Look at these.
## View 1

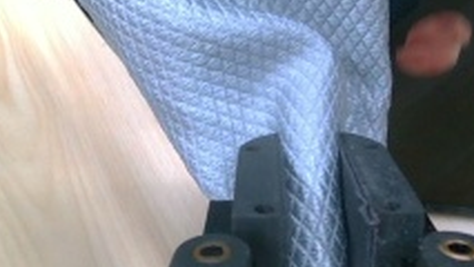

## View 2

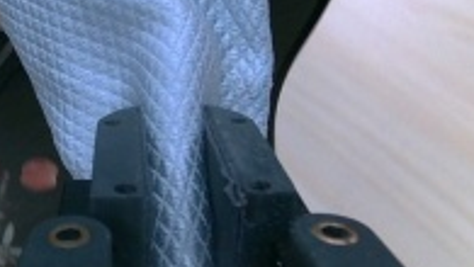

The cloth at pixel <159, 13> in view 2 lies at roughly 0.10 m from the camera.
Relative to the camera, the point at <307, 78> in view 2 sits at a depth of 0.36 m.
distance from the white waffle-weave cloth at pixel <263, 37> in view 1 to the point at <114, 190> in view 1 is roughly 0.13 m
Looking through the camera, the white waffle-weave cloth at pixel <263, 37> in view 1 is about 0.10 m away.
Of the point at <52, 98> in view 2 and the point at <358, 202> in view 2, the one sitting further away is the point at <358, 202> in view 2.
